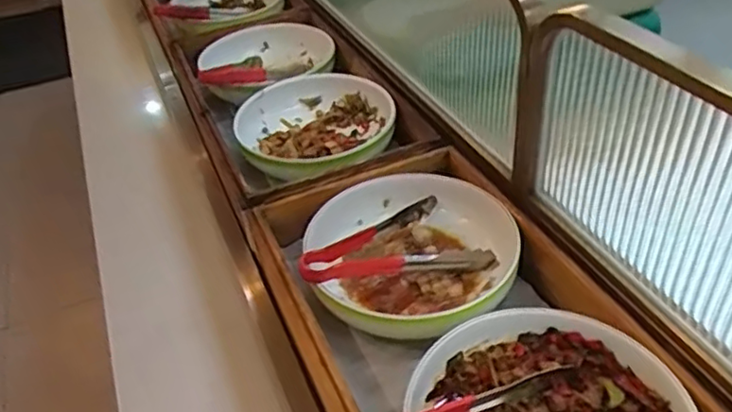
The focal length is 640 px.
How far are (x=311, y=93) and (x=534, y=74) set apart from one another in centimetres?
48.7

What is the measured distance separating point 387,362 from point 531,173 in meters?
0.27

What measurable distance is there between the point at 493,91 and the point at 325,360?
73.6 centimetres

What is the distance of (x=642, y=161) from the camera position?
2.521 feet

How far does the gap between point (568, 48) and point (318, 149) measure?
1.467 ft

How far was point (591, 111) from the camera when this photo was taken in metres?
0.70

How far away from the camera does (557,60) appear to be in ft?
2.11

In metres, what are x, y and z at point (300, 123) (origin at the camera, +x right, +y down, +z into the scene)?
(-0.108, -0.136, 1.054)

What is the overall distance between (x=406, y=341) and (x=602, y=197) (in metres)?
0.31

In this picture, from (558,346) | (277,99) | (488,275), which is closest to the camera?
(558,346)

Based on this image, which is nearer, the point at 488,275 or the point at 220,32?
the point at 488,275

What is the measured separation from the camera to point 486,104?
1.20 meters

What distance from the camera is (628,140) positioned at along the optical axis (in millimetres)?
748

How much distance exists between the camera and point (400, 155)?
0.85 meters

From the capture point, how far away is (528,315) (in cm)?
63.2

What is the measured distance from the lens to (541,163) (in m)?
0.72

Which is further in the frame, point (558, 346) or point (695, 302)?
point (695, 302)

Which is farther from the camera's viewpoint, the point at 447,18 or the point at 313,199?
the point at 447,18

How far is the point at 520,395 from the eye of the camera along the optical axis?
598 mm

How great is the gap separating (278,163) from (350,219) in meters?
0.17

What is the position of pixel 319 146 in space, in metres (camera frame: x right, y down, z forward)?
(-0.072, -0.091, 0.981)

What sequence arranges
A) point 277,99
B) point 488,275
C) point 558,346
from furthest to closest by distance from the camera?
1. point 277,99
2. point 488,275
3. point 558,346

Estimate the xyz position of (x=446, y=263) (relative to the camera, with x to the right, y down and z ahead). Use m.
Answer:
(0.093, 0.066, 0.735)
